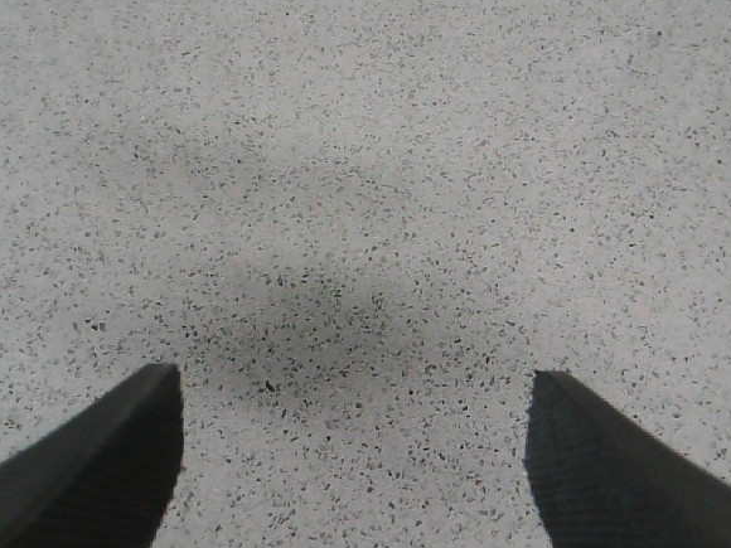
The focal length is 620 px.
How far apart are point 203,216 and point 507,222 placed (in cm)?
15.2

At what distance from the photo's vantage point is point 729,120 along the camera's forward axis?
1.106 ft

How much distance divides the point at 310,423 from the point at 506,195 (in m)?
0.15

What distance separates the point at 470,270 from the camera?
0.30 m

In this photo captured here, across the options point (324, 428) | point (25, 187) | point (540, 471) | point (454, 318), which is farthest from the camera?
point (25, 187)

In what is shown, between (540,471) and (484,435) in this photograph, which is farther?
(484,435)

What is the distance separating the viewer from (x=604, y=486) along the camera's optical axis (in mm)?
89

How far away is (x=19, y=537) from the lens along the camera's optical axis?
6.3 centimetres

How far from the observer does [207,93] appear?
33.8cm

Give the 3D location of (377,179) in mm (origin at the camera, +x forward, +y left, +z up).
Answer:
(319, -6, 49)

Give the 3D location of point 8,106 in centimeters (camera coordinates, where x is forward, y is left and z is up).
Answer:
(33.3, 19.2, 9.0)

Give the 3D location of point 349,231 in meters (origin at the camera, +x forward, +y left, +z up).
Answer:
(0.307, 0.008, 0.021)

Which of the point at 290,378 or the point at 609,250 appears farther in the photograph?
the point at 609,250

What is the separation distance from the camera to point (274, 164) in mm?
322

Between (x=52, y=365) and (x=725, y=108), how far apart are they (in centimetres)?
36.4

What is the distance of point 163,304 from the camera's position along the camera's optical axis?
291 millimetres

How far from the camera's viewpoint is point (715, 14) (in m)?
0.37

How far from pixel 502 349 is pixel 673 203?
0.395 feet

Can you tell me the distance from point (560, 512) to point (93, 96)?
12.73 inches

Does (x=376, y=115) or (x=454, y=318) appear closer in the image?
(x=454, y=318)

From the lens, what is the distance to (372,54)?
350mm

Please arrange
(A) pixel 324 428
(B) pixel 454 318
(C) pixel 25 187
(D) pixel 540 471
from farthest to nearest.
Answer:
1. (C) pixel 25 187
2. (B) pixel 454 318
3. (A) pixel 324 428
4. (D) pixel 540 471

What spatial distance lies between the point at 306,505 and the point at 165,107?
0.22 m
